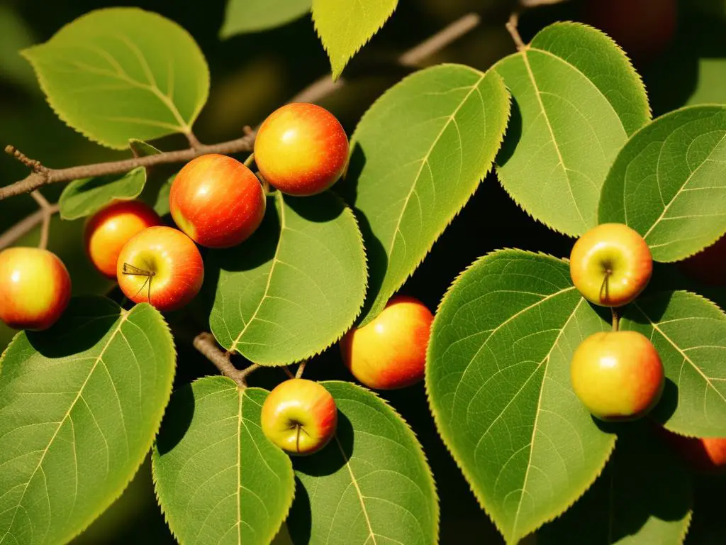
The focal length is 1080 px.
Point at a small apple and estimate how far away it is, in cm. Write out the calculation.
Pixel: (216, 201)
Edge pixels: (176, 176), (259, 226)
Size in the image = √((259 - 176)² + (226 - 176)²) = 97 px
Actual size ≈ 2.8 cm
Distance = focal length · actual size / size in the image = 1080 · 2.8 / 97 = 31.2 cm
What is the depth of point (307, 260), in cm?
31.9
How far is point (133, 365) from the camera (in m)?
0.313
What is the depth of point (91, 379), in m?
0.314
